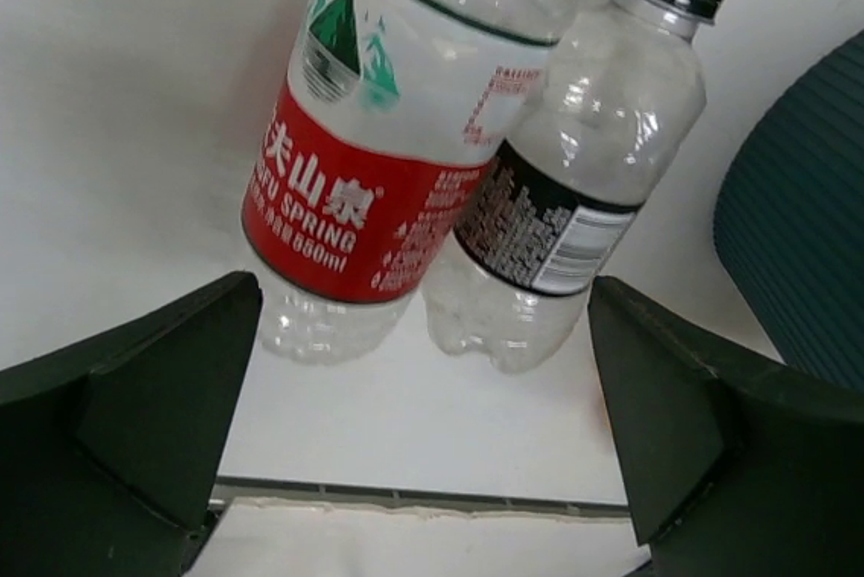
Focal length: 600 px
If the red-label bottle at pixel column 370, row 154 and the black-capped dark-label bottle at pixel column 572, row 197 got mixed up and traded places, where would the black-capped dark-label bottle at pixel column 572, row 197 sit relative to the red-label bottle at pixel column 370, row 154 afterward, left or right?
left
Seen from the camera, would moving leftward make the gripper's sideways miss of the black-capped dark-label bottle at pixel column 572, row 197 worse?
yes
